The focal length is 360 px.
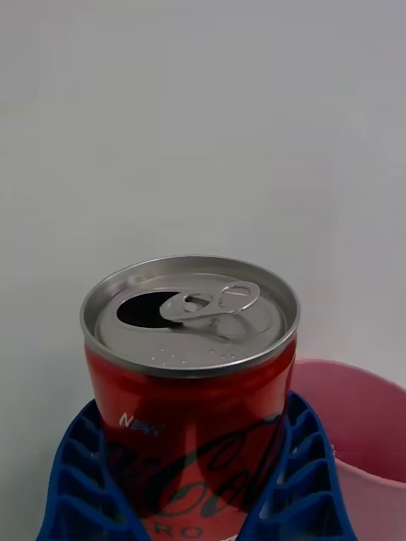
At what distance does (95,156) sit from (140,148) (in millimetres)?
27

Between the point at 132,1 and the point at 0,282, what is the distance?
0.158m

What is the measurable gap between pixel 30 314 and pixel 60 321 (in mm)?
18

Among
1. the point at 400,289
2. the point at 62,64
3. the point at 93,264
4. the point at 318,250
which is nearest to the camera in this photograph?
the point at 62,64

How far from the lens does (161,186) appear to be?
0.222 metres

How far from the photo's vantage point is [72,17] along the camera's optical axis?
0.167 meters

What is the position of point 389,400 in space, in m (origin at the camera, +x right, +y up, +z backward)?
(0.191, -0.133, -0.368)

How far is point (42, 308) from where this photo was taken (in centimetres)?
20.6

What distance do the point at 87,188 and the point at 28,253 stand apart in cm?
4.7

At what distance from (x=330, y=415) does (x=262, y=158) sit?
11.22 inches

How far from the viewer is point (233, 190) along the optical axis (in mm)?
256

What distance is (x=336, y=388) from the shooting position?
0.386 metres

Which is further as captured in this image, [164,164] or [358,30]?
[358,30]

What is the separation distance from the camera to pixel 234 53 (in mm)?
221

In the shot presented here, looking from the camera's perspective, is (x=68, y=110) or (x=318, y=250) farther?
(x=318, y=250)

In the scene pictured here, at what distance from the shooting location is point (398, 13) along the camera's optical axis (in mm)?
290

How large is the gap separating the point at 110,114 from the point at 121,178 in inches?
1.34

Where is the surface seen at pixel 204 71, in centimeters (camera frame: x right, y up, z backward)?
(0.1, 11.7, -21.4)

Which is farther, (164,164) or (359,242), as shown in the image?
(359,242)

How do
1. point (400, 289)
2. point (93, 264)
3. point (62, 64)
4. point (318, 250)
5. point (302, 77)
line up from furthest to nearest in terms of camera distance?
1. point (400, 289)
2. point (318, 250)
3. point (302, 77)
4. point (93, 264)
5. point (62, 64)

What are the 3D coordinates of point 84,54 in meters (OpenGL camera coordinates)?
(-0.058, 0.105, -0.175)

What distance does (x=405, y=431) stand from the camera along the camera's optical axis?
1.138 feet

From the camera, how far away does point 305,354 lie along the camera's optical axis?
0.384 m
